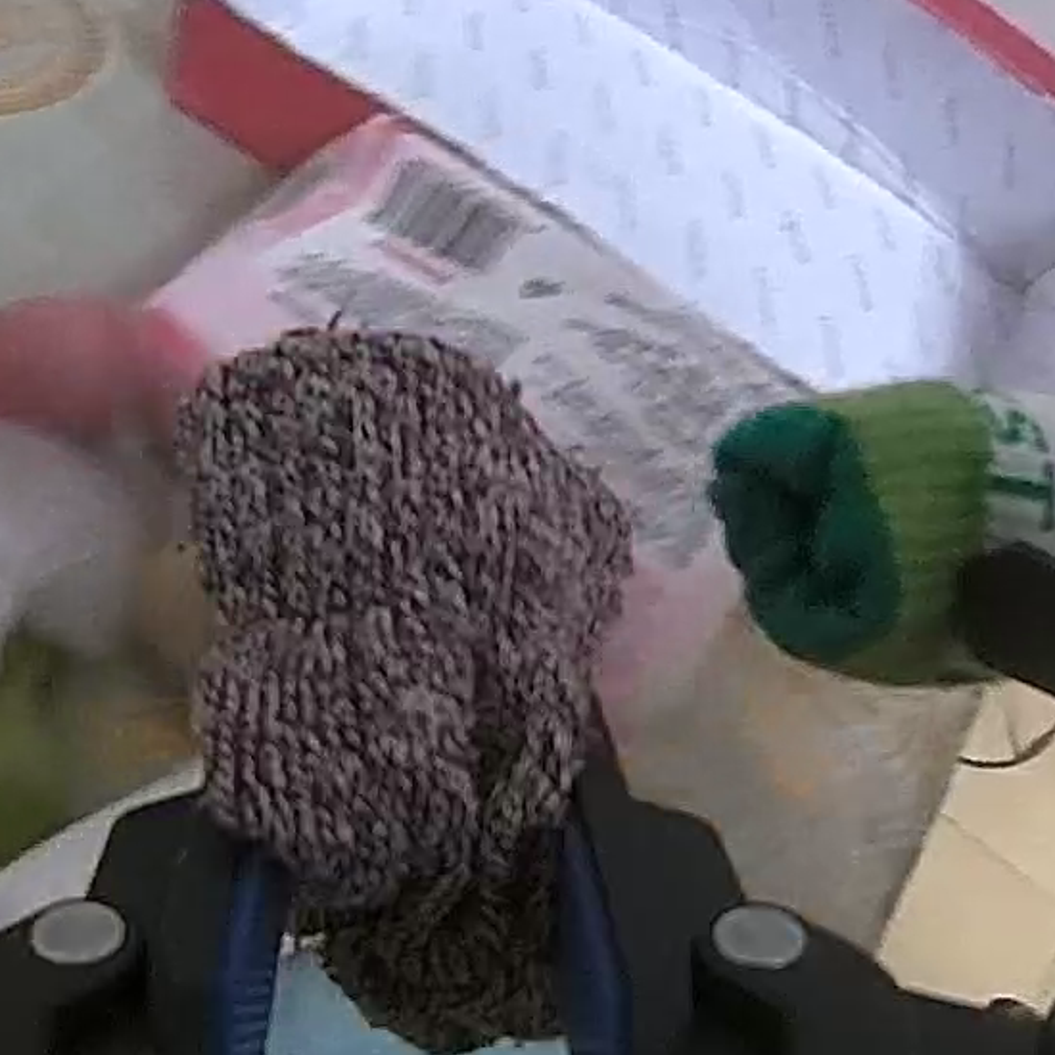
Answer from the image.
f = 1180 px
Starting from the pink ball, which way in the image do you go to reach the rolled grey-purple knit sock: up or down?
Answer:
Down
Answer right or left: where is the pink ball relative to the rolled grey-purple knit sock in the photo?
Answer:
Left
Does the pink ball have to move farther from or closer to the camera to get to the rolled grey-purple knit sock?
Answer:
Closer
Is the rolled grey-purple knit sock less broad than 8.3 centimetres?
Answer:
Yes
